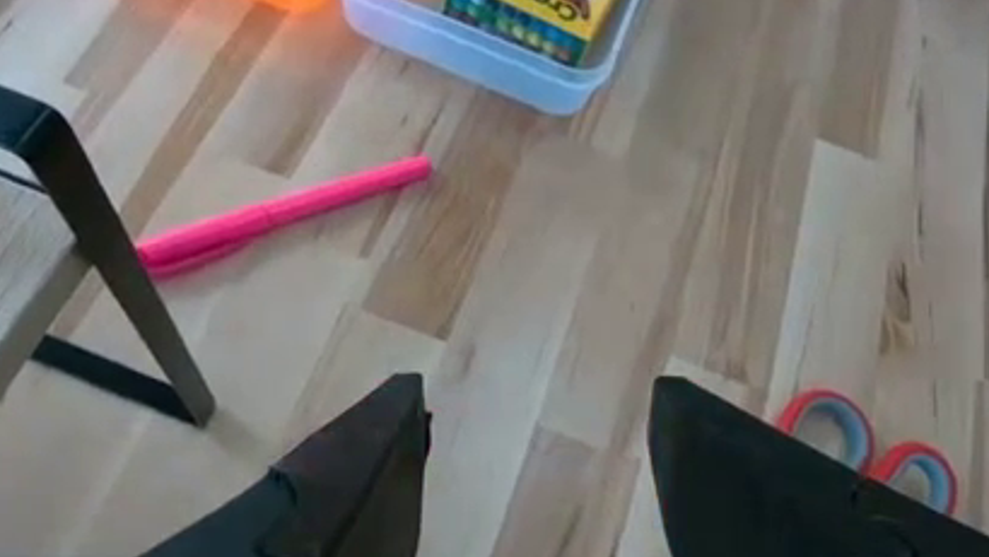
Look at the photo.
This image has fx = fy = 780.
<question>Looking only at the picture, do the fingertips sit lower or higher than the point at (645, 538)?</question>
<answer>higher</answer>
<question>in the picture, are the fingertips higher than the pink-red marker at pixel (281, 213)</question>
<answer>no</answer>
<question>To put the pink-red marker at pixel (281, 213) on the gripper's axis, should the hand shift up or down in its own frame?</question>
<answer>down</answer>
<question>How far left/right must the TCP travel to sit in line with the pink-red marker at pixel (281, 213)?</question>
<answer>9.6 cm left</answer>
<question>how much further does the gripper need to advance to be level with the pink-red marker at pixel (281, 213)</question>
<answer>about 22.4 cm</answer>
